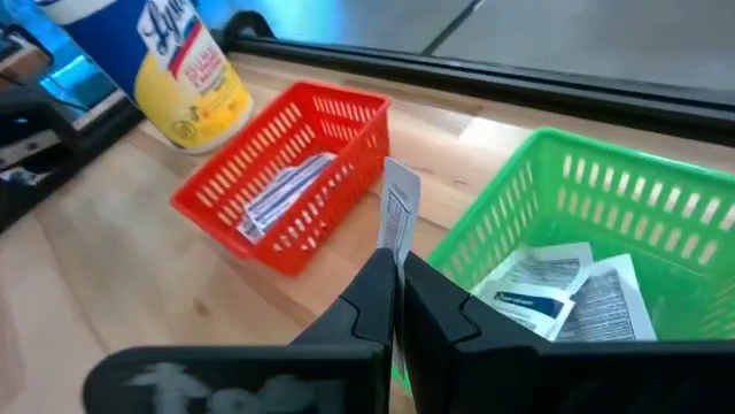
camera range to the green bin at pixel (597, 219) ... 8.3 in.
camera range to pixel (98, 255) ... 14.6 in.
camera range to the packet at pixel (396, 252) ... 4.0 in.
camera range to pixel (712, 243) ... 6.8 in.
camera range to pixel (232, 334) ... 10.2 in.
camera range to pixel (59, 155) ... 10.7 in.
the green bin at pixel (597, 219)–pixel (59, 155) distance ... 14.4 in.
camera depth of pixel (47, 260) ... 15.5 in.
